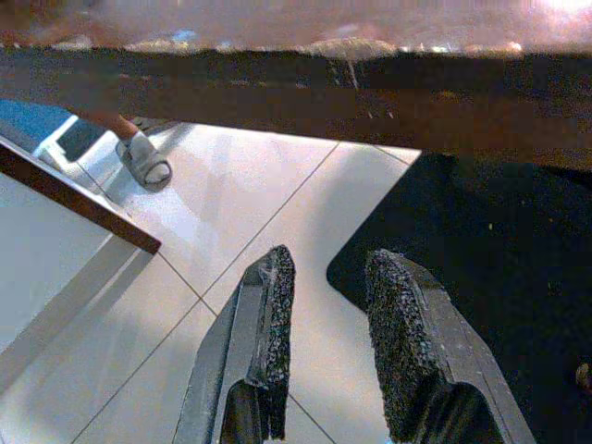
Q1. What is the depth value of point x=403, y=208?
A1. 85.9 centimetres

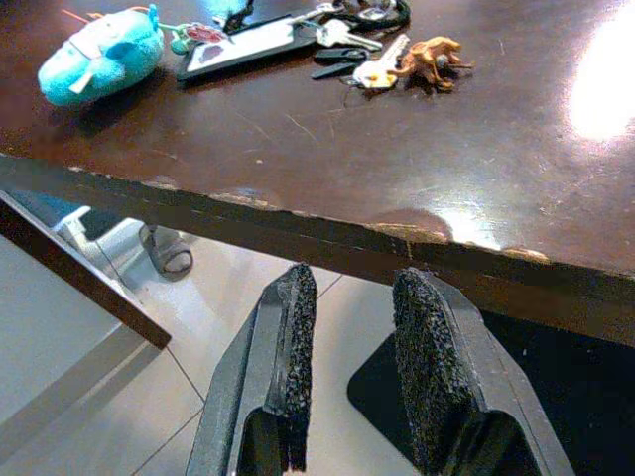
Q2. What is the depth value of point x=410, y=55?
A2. 21.6 centimetres

